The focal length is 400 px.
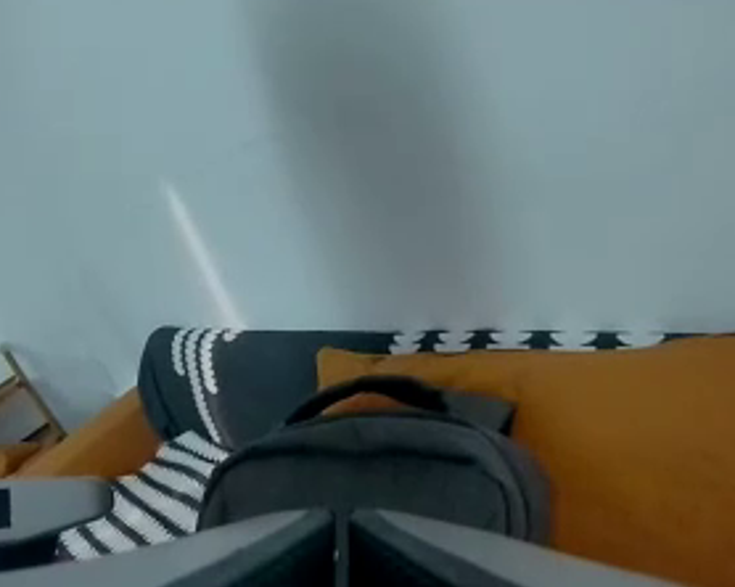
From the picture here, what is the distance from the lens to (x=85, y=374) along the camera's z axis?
4.461 feet

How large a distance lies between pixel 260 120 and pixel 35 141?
91.2 centimetres

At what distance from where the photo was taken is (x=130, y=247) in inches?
33.58

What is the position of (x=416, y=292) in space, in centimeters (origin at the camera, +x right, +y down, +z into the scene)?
(6.2, -0.2, 50.3)

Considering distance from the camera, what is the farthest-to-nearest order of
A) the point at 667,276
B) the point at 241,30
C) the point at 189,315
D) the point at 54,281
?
the point at 54,281 > the point at 189,315 > the point at 241,30 > the point at 667,276

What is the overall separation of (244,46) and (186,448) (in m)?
0.902

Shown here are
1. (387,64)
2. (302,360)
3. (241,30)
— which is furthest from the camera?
(302,360)

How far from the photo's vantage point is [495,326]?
46.2cm

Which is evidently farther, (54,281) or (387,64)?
(54,281)

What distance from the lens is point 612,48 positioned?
28.1 cm

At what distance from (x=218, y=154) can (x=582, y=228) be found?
505 millimetres

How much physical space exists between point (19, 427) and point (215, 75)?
1443 millimetres

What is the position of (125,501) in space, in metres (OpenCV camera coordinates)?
(-0.578, 0.501, 0.795)

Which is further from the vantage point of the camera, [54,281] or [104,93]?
[54,281]

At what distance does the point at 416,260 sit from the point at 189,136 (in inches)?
16.42

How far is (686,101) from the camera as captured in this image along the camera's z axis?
0.880ft

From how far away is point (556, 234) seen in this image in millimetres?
380

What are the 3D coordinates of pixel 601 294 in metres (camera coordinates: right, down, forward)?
(0.239, 0.000, 0.381)

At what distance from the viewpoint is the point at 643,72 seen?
0.907 ft

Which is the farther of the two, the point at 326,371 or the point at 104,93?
the point at 104,93

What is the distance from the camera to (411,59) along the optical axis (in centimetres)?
37.2

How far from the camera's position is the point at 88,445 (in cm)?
84.8

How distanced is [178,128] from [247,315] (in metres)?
0.354
